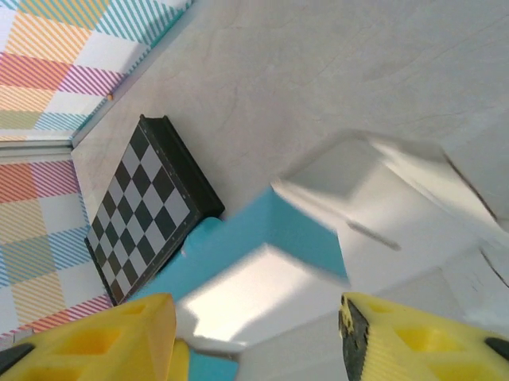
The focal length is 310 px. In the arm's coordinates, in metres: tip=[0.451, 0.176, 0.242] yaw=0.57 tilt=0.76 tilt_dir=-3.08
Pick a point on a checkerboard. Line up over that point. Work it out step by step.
Checkerboard: pixel (151, 206)
Where the gripper would land: (350, 251)
Error right in the picture ≈ -0.353 m
Error up in the picture ≈ -0.028 m (as if seen from straight overhead; perspective puts the point's pixel above the landing spot)
Picture right, in the arm's axes = (cos(yaw), sin(yaw)) = (cos(0.57), sin(0.57)) = (0.842, 0.540)
Picture up, in the arm's axes = (-sin(yaw), cos(yaw)) = (-0.540, 0.842)
Move = error right × picture right + error up × picture up = -0.353 × (0.842, 0.540) + (-0.028) × (-0.540, 0.842) = (-0.282, -0.214) m
Target = tip + move = (0.451, 0.176) + (-0.282, -0.214) = (0.169, -0.038) m
Length of the move = √((-0.282)² + (-0.214)²) = 0.354 m
Lined up to begin with (within 0.02 m)? 0.354 ≥ 0.02, so no
